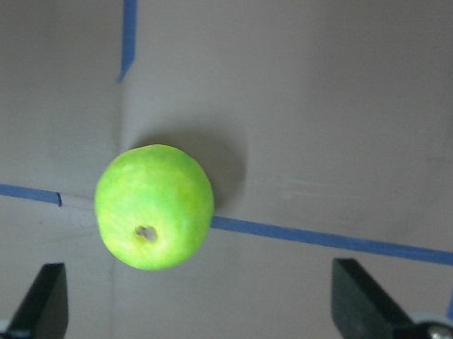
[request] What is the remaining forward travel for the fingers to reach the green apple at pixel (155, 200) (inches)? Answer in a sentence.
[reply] The green apple at pixel (155, 200) lies ahead of the gripper tips, along the gripper axis, by 4.5 in.
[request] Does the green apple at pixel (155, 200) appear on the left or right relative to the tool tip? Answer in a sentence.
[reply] Horizontally, the green apple at pixel (155, 200) is offset from the gripper to the left.
